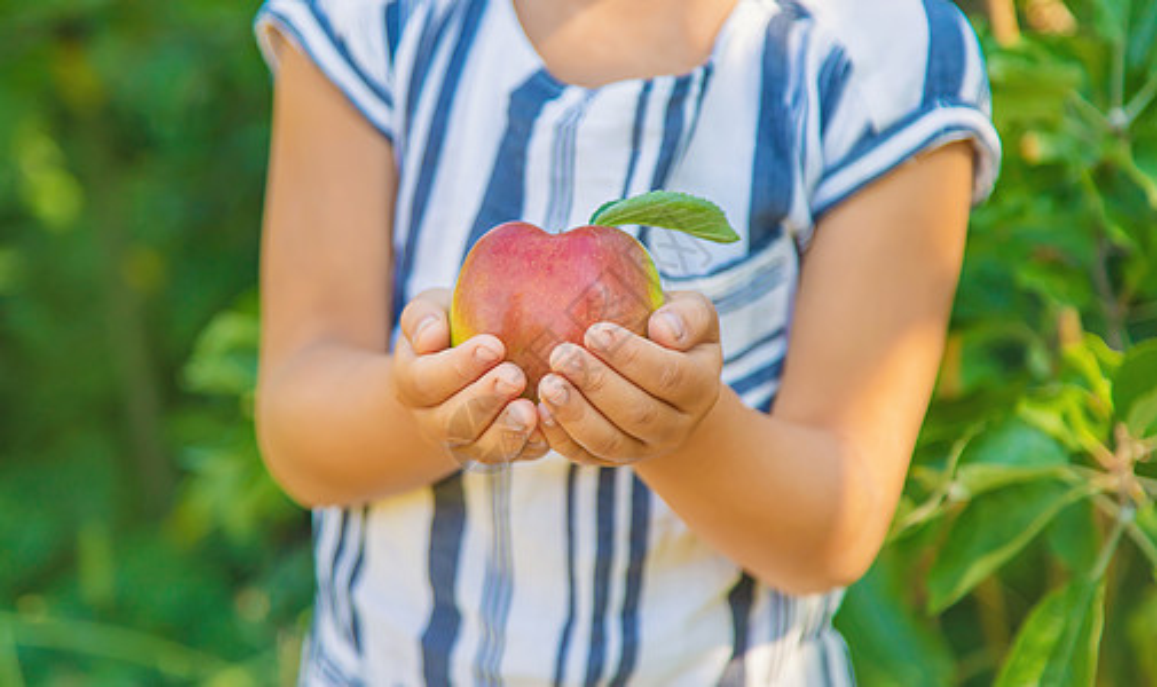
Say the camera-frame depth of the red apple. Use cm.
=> 66.1cm.
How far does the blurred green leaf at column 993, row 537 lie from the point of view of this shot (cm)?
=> 89.3cm or so.
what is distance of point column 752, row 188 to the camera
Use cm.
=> About 75.4cm from the camera.
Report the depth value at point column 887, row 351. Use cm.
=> Estimated at 76.2cm.
